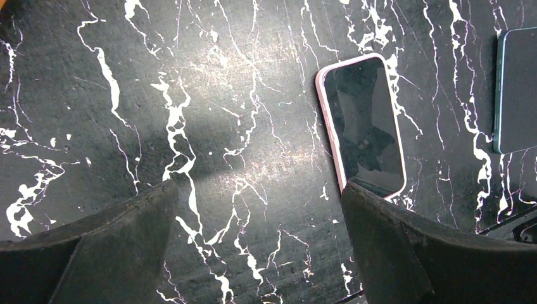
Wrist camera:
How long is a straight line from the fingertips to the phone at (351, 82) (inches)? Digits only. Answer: 6.5
